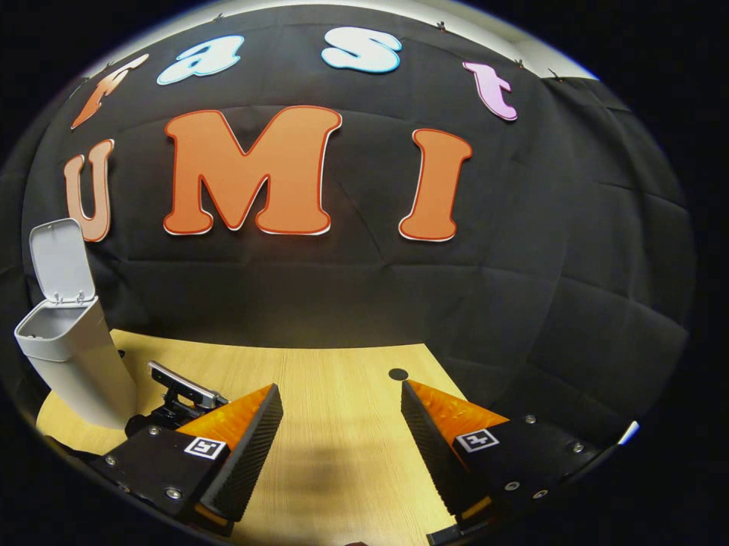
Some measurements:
### which of the spot at <355, 458> and the spot at <468, 265> does the camera see from farther away
Use a full sentence.
Of the spot at <355, 458> and the spot at <468, 265>, the one sitting further away is the spot at <468, 265>.

### What's the distance to the spot at <262, 167> from the camera position? Use a full sentence.
From the lens, the spot at <262, 167> is about 0.409 metres away.

### I want to know how far the spot at <346, 233> is from the camera. Use a full sentence.
From where the picture was taken, the spot at <346, 233> is about 0.530 metres away.

### The spot at <443, 371> and the spot at <262, 167>: distance? Use a full sentence.
The spot at <443, 371> and the spot at <262, 167> are 0.754 metres apart.

### Report the depth value at the spot at <534, 287>. Use a full sentence.
The spot at <534, 287> appears at a camera distance of 0.644 metres.

### Checking: how far is the spot at <443, 371> from my camera right now? Tell me briefly.
The scene depth at the spot at <443, 371> is 0.645 metres.

### how far is the spot at <348, 260> from the spot at <355, 458> in real life
Use a full sentence.
The estimated distance from the spot at <348, 260> to the spot at <355, 458> is 0.493 metres.

